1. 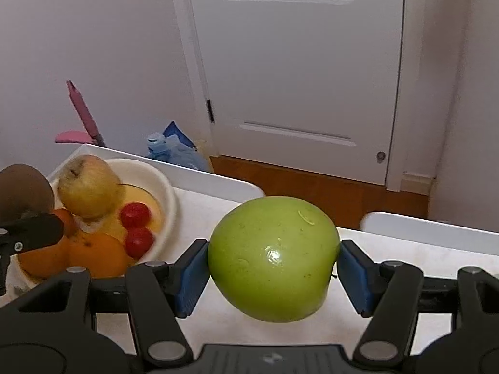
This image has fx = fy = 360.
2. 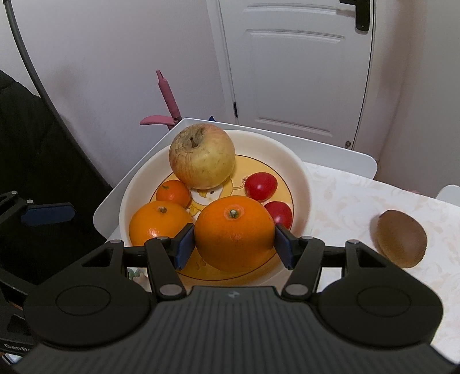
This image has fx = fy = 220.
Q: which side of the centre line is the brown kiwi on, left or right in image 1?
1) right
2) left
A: 2
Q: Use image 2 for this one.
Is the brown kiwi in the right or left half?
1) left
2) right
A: 2
